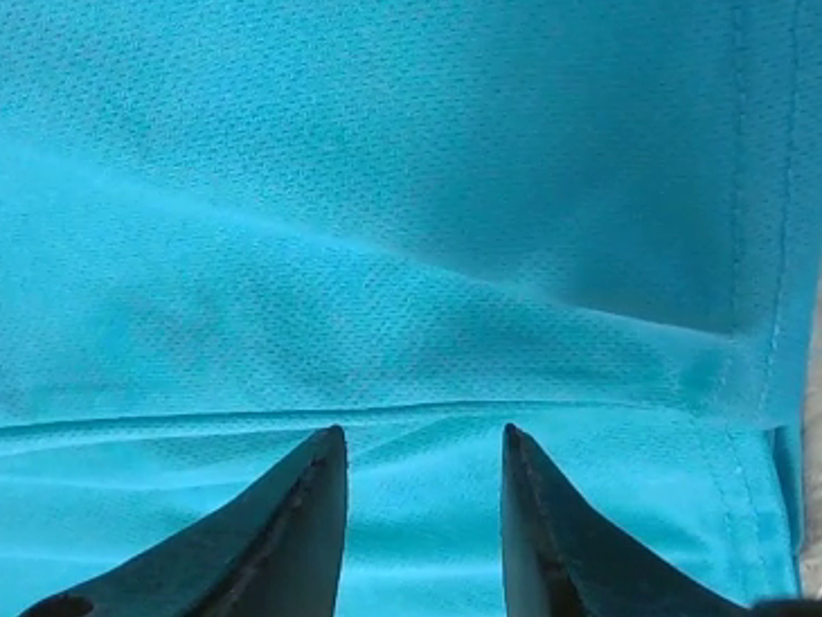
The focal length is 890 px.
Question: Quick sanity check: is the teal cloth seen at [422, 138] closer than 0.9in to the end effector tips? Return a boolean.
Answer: False

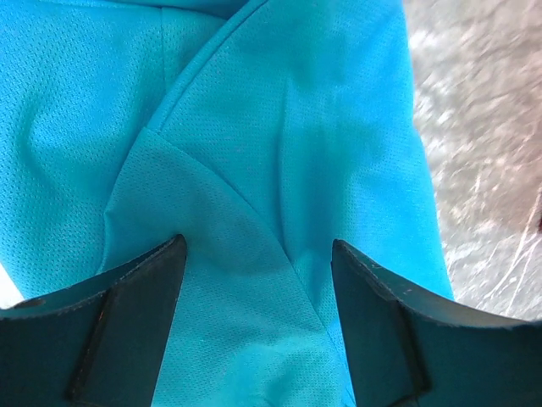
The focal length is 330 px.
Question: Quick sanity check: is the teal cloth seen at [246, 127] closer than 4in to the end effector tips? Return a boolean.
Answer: True

